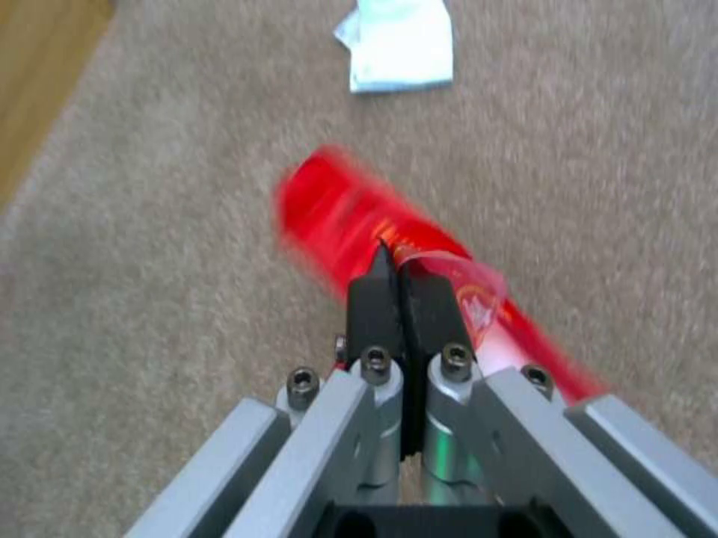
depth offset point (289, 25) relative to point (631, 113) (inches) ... 5
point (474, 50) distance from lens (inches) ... 12
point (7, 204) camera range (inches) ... 17
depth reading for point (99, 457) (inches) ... 11
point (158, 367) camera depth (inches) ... 12
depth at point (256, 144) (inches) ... 13
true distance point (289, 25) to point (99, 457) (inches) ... 14
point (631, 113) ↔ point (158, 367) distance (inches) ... 15
